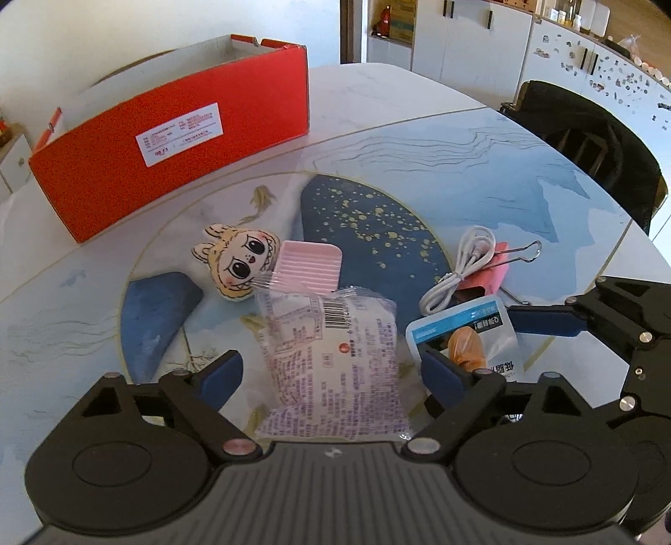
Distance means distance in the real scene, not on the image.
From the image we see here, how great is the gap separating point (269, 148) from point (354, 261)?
18.1 cm

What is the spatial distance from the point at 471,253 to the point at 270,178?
191 millimetres

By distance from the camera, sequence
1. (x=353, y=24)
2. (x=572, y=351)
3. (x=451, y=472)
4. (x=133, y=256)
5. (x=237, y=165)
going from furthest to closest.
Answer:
(x=353, y=24) → (x=237, y=165) → (x=133, y=256) → (x=572, y=351) → (x=451, y=472)

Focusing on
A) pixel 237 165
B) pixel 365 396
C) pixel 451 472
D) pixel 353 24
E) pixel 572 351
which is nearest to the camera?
pixel 451 472

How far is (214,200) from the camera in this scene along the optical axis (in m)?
0.265

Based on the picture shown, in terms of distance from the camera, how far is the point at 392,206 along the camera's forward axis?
256 millimetres

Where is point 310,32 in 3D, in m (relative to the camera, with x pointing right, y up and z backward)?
(-0.087, 0.977, -0.959)

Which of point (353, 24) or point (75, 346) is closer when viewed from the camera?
point (75, 346)

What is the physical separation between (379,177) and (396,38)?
2709mm

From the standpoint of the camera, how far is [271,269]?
0.201 meters

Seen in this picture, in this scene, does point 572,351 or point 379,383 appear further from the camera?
point 572,351

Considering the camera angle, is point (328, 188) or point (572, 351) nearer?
point (572, 351)

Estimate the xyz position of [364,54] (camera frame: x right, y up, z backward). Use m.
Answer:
(0.315, 2.179, -2.458)

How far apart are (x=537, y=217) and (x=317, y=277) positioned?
0.222 metres

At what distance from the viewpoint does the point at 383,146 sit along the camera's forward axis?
1.040ft

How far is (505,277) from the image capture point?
0.692 feet

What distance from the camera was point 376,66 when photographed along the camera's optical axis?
51.8 cm

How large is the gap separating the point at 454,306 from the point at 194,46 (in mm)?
464

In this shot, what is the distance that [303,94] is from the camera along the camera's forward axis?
0.943 feet

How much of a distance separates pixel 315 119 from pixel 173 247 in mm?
240

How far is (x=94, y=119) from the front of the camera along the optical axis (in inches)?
6.81

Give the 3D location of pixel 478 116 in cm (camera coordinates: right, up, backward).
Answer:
(21.9, 24.3, -38.6)

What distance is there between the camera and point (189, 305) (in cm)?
20.0
